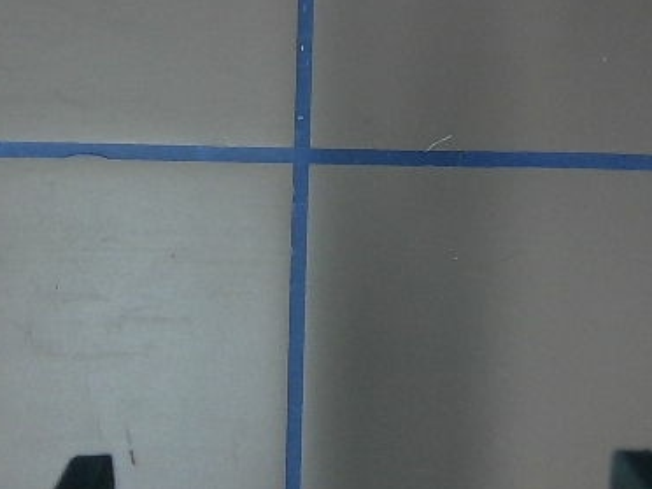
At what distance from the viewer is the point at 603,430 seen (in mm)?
534

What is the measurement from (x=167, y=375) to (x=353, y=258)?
13.9 cm

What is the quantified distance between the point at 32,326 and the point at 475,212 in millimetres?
289

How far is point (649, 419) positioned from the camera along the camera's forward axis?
534 mm

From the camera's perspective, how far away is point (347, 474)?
53.2cm

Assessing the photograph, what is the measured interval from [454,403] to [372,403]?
0.052 metres

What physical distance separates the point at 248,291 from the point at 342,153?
4.16 inches

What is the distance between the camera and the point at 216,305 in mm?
515

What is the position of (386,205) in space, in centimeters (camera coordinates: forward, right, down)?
(50.9, 3.8, -2.4)

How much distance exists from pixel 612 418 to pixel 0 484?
39.2 cm

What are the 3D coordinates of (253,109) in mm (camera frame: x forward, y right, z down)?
(498, -45, -84)

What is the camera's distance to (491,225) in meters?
0.513

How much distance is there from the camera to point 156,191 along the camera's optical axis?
50.3cm

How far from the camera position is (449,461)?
53.3 cm

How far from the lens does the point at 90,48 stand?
49.0 cm

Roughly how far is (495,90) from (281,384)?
229mm

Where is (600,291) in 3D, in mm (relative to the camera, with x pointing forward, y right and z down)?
(521, 172, 29)

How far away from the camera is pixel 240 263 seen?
511 mm
